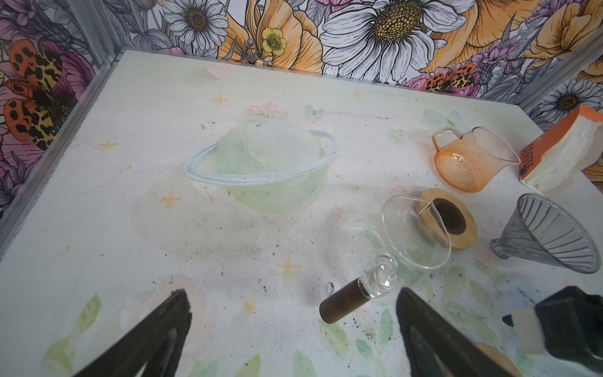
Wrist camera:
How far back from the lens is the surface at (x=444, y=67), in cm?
60.1 cm
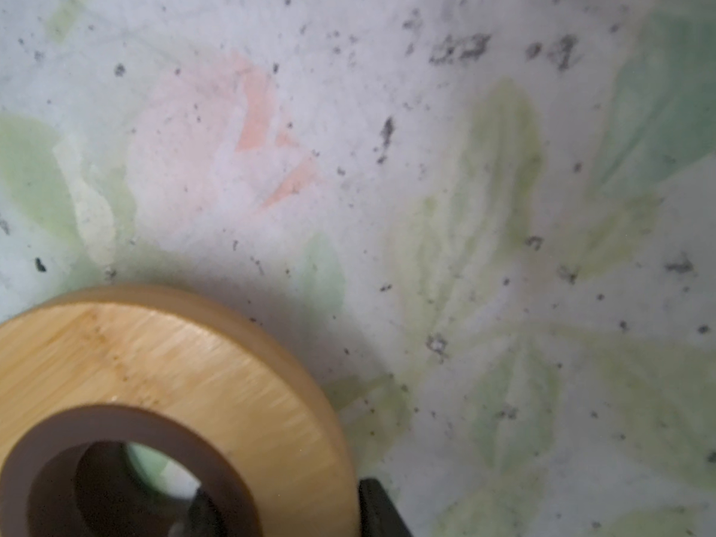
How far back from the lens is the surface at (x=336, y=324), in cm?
10.3 cm
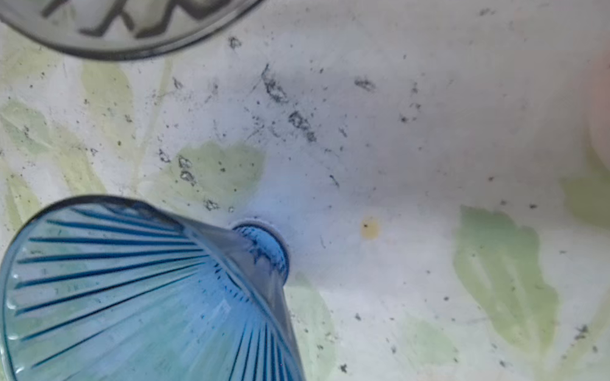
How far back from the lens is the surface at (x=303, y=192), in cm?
15.9 cm
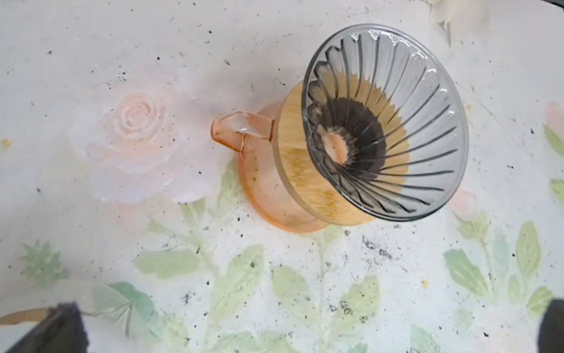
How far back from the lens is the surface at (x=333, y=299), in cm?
40.0 cm
